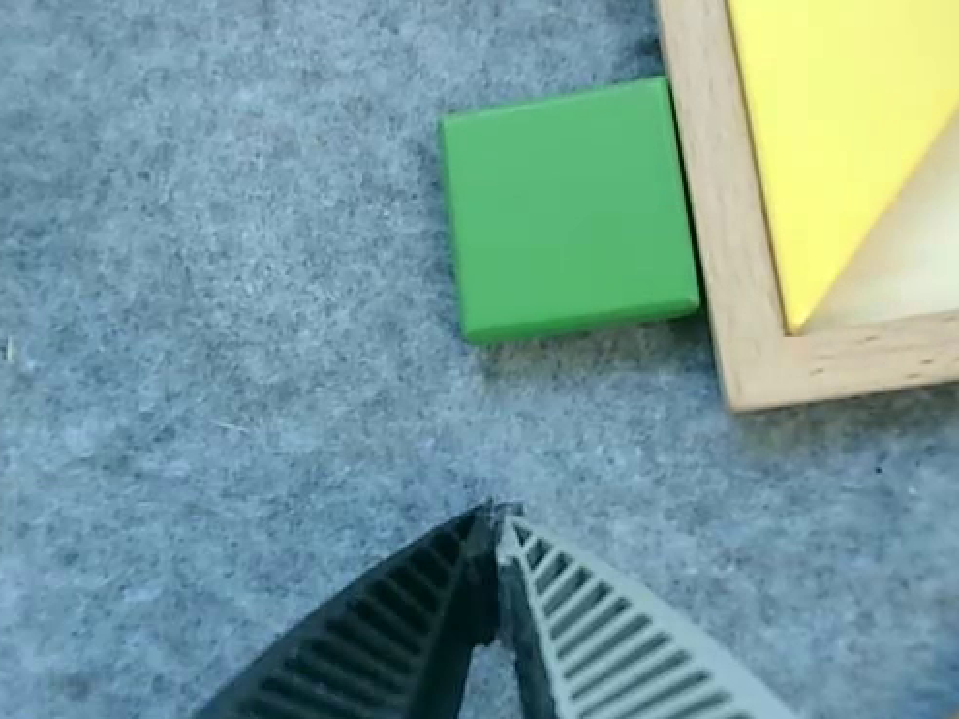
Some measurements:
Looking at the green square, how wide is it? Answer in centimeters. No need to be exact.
3 cm
